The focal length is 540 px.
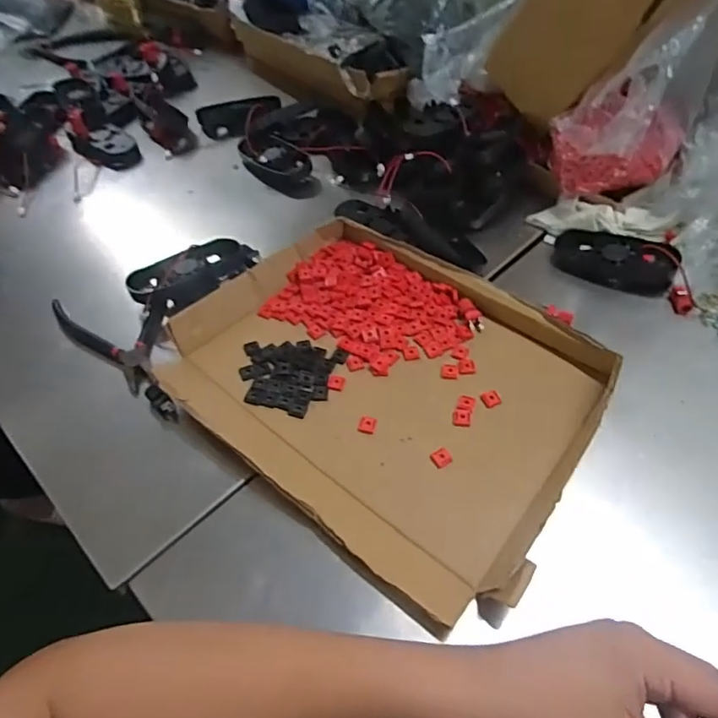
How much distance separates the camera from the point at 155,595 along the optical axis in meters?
0.37

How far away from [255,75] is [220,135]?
199mm

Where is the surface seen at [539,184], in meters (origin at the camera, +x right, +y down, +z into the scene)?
(0.201, -0.195, 0.598)

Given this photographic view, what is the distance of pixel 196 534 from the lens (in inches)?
15.44

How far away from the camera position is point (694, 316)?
50.9 centimetres

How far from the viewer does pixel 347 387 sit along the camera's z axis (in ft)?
1.52

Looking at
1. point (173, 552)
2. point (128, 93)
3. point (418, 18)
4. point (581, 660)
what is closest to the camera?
point (581, 660)

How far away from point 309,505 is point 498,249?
0.38 metres

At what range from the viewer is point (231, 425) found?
42.5 cm

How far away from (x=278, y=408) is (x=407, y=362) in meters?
0.12

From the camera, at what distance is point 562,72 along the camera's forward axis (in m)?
0.59

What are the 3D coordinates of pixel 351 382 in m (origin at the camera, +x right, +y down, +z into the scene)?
(-0.006, 0.020, 0.466)

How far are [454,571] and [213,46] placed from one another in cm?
91.1

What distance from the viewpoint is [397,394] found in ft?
1.50

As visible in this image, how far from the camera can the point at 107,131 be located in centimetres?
71.9

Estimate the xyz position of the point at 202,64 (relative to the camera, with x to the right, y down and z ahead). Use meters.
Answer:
(-0.256, -0.480, 0.875)

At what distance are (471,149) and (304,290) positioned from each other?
0.24m

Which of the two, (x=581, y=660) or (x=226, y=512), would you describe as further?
(x=226, y=512)

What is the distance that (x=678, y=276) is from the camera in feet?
1.70

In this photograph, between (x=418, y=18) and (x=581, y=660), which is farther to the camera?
(x=418, y=18)

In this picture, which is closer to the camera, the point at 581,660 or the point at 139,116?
the point at 581,660

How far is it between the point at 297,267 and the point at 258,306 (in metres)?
0.06

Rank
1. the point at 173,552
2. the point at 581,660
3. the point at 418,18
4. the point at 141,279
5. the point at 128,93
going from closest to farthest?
1. the point at 581,660
2. the point at 173,552
3. the point at 141,279
4. the point at 418,18
5. the point at 128,93
